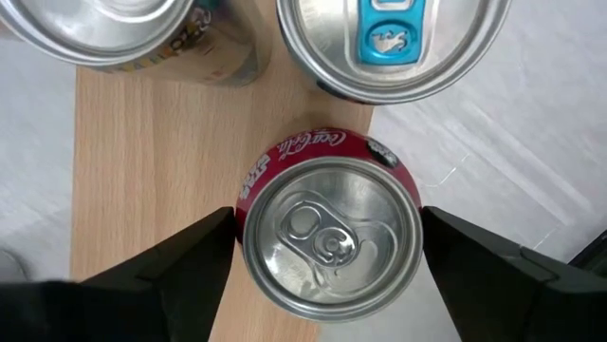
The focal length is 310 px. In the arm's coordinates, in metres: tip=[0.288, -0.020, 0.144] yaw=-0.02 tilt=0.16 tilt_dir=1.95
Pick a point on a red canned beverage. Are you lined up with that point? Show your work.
Red canned beverage: pixel (327, 205)
Going straight down, the gripper lands at: (332, 223)
Error right in the image ≈ -0.002 m
Error up in the image ≈ 0.011 m
Image right, in the arm's axes = (cos(yaw), sin(yaw)) = (cos(-0.02), sin(-0.02)) = (1.000, -0.020)
Image up, in the arm's axes = (-sin(yaw), cos(yaw)) = (0.020, 1.000)
Move = error right · image right + error up · image up = -0.002 · (1.000, -0.020) + 0.011 · (0.020, 1.000) = (-0.002, 0.011) m
New position = tip + move = (0.288, -0.020) + (-0.002, 0.011) = (0.286, -0.009) m
Length of the move = √((-0.002)² + 0.011²) = 0.011 m
Lined up (within 0.02 m)? 0.011 < 0.02, so yes
